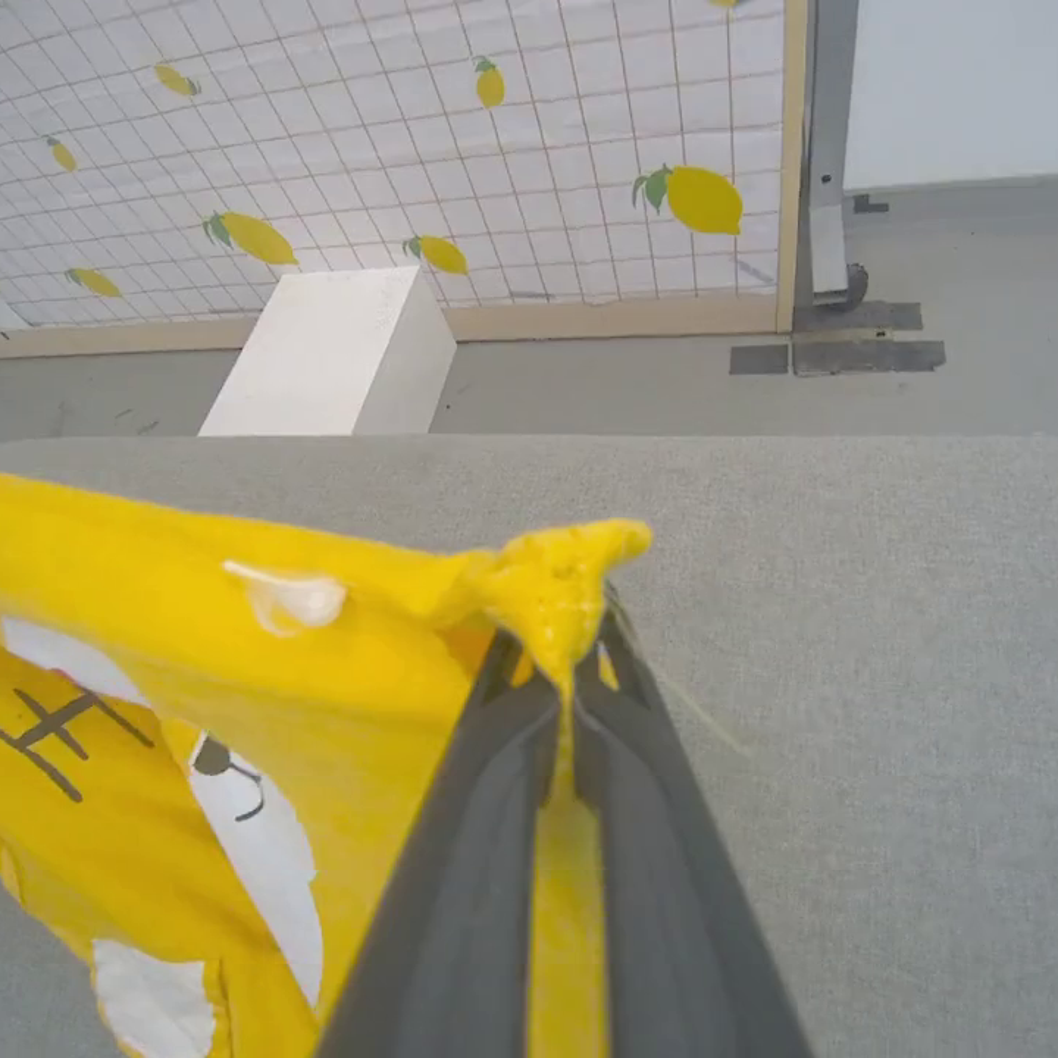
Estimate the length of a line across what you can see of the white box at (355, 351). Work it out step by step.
Physical size ≈ 30.0 cm
Endpoints: (240, 356), (456, 348)
Apparent size = √((456 - 240)² + (356 - 348)²) = 216 px
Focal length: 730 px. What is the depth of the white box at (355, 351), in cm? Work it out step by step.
Depth = focal length · physical size / apparent size = 730 · 30.0 / 216 = 101.4 cm
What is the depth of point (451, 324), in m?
1.078
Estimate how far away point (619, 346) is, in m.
1.018
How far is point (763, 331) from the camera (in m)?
0.961
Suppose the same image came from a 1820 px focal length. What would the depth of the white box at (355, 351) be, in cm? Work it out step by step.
Depth = focal length · physical size / apparent size = 1820 · 30.0 / 216 = 252.8 cm
